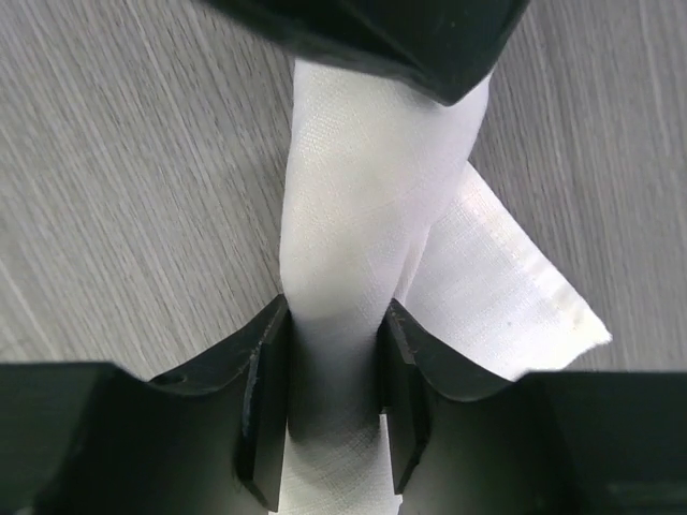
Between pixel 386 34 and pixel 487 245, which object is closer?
pixel 386 34

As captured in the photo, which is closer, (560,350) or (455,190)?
(455,190)

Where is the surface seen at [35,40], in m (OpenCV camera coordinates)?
(-0.093, -0.065, 0.125)

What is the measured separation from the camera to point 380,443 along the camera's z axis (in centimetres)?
13.4

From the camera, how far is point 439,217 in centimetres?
13.7

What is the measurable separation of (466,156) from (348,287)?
0.05 meters

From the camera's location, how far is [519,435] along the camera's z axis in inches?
1.60

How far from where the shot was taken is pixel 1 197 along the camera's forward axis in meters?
0.14

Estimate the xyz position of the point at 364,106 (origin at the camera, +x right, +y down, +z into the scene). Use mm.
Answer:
(5, -38, 107)

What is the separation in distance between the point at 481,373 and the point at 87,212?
0.13 m

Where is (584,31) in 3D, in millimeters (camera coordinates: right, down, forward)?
(77, -73, 134)

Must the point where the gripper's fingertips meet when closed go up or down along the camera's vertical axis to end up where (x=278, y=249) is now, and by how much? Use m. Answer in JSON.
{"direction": "up", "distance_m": 0.021}

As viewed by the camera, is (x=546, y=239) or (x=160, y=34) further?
(x=546, y=239)

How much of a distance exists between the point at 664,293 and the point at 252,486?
0.16 meters

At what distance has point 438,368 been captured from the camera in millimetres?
83

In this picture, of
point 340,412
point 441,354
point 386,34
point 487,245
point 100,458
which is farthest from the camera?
point 487,245

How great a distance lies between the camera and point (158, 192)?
139mm

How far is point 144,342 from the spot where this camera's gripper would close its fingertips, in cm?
7.1

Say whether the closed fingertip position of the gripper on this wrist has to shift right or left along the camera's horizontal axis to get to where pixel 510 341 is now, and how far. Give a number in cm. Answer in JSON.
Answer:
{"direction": "right", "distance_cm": 6.6}

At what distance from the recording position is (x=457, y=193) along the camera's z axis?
144 millimetres

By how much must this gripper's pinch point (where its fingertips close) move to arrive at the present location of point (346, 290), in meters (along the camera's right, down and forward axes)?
(0.003, -0.009, -0.031)

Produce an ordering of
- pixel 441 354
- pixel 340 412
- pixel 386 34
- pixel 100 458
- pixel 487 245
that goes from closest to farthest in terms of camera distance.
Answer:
1. pixel 100 458
2. pixel 386 34
3. pixel 441 354
4. pixel 340 412
5. pixel 487 245

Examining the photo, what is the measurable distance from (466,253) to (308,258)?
0.06 metres

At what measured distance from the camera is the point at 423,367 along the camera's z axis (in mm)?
84

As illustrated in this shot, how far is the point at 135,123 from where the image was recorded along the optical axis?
133 mm

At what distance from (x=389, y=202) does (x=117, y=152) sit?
0.09 metres

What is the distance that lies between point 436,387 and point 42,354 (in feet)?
0.49
